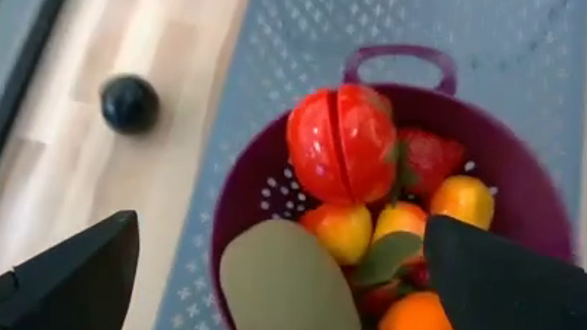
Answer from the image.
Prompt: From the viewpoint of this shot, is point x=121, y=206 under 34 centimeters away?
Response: Nope

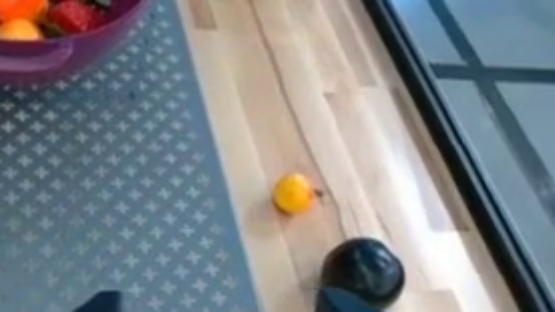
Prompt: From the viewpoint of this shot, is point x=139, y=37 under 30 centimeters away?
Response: Nope

